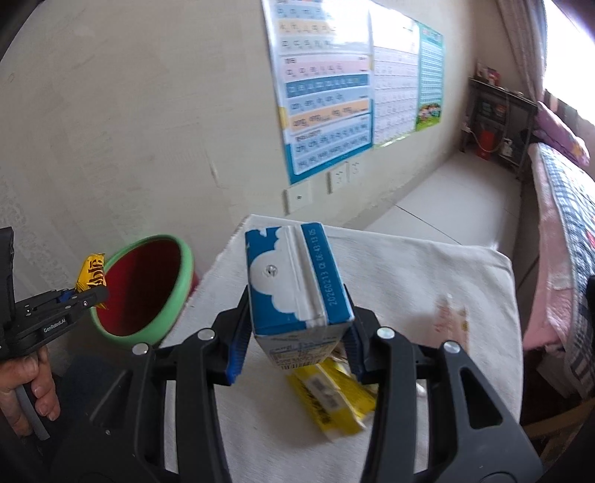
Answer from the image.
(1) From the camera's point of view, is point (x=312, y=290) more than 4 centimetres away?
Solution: yep
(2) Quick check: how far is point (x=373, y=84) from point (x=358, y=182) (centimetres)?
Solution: approx. 38.3 centimetres
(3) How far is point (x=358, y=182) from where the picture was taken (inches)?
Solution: approx. 33.1 inches
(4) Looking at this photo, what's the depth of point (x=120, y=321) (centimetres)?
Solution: approx. 35.4 centimetres
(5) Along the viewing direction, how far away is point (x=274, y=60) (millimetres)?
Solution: approx. 405 millimetres
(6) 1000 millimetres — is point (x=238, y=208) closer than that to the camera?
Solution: yep
